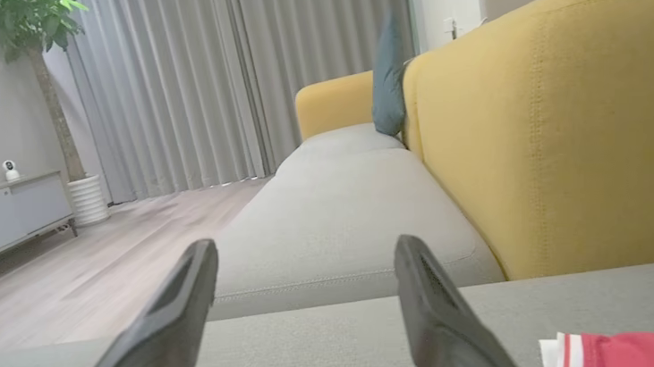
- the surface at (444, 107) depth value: 1081 mm
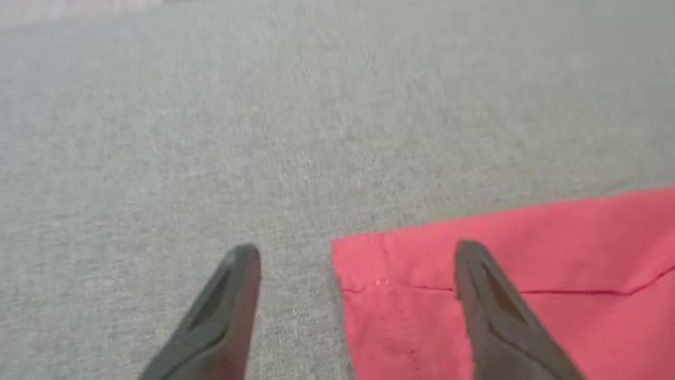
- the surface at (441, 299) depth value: 152 mm
